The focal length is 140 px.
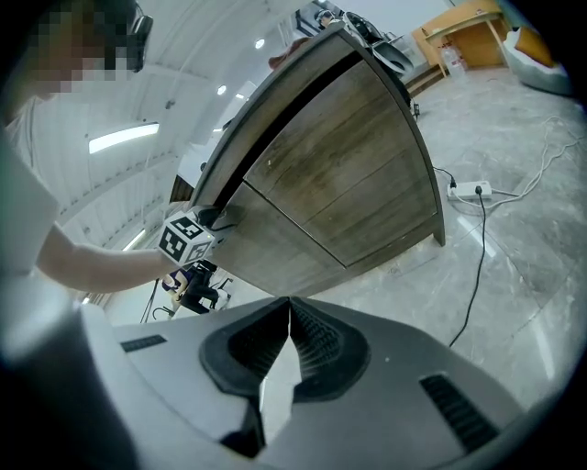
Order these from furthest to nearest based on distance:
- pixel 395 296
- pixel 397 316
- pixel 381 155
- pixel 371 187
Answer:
pixel 395 296 → pixel 397 316 → pixel 371 187 → pixel 381 155

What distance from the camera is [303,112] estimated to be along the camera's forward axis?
22.2 cm

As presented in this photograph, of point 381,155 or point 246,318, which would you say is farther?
point 381,155

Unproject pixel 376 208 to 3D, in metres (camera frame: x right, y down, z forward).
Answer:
(0.226, -0.061, 0.341)

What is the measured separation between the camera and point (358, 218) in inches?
14.38

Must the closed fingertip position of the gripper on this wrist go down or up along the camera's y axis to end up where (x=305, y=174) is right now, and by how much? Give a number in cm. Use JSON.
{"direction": "up", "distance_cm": 18.2}

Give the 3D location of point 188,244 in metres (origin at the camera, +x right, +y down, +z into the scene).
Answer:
(-0.180, 0.023, 0.206)

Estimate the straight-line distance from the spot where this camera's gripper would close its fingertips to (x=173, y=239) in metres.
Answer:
0.23

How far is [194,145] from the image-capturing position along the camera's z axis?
277.6 centimetres

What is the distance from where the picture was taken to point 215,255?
1.641 ft

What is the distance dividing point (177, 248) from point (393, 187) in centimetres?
48.8

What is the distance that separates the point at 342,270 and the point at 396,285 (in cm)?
25.9

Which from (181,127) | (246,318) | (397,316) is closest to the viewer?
(246,318)

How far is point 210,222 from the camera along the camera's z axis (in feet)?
1.15

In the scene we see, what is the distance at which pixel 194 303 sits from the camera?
155.3 cm

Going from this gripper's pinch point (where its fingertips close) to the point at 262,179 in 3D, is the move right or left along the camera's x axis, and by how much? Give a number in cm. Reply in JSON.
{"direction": "left", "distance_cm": 6.5}

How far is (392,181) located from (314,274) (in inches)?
16.16

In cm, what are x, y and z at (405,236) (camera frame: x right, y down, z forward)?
(37.5, 1.7, 38.7)

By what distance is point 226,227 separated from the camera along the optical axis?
0.36m

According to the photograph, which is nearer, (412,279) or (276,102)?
(276,102)

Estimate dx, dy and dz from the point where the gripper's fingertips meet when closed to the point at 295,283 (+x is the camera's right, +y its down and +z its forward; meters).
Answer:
(0.019, 0.171, 0.470)

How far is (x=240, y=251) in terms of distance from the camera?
1.560 feet

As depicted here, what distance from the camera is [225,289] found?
2232mm

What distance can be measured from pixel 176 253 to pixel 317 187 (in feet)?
1.07

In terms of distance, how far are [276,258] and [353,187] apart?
33.4cm

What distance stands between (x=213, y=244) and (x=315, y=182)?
27.2 cm

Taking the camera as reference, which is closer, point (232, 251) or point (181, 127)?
point (232, 251)
